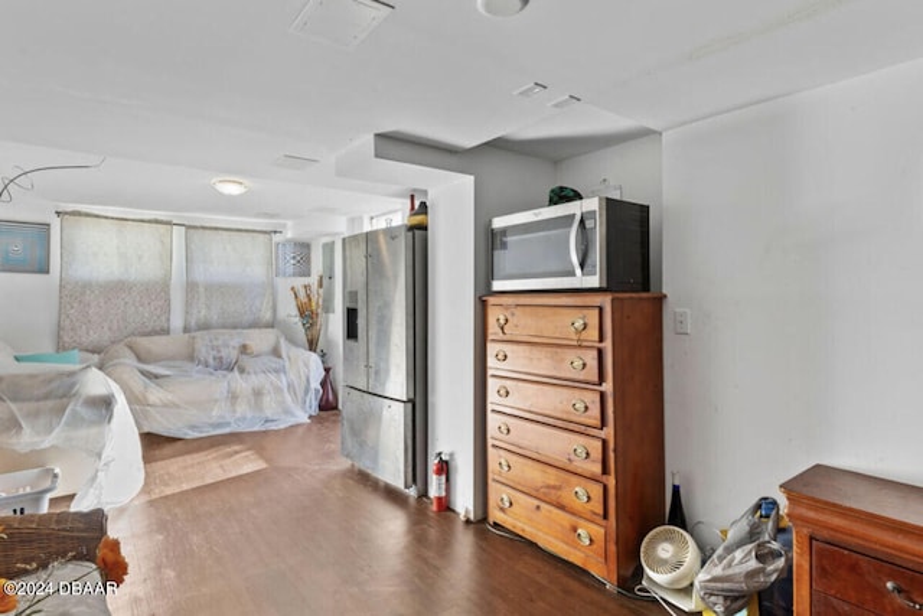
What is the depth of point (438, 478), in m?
3.080
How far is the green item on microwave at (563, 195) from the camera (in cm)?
265.2
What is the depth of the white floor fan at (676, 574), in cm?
211.5
